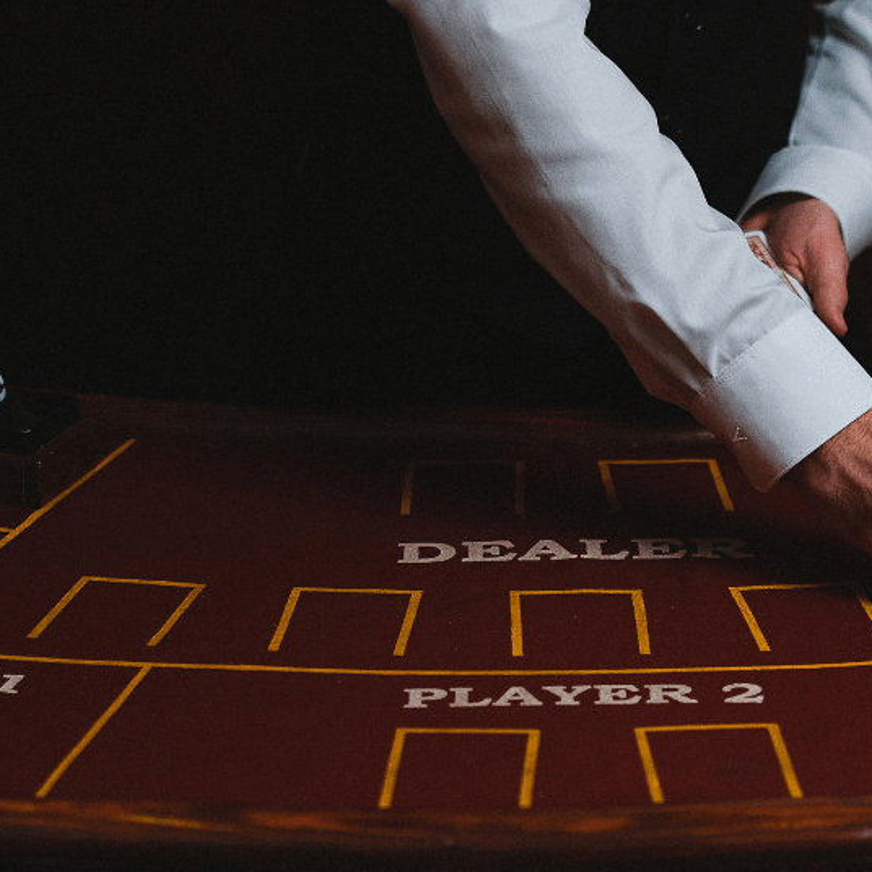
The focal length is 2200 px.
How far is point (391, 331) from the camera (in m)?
1.759
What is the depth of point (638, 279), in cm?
130.6
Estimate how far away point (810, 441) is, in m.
1.292
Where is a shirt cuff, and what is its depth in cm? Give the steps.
Position in the image: (786, 399)
Opposite edges: (723, 441), (848, 352)
Apparent size = sqrt((848 - 723)^2 + (441 - 352)^2) = 153 px
Actual size: about 9.0 cm
Distance = focal length * actual size / apparent size = 2200 * 9.0 / 153 = 129.4 cm
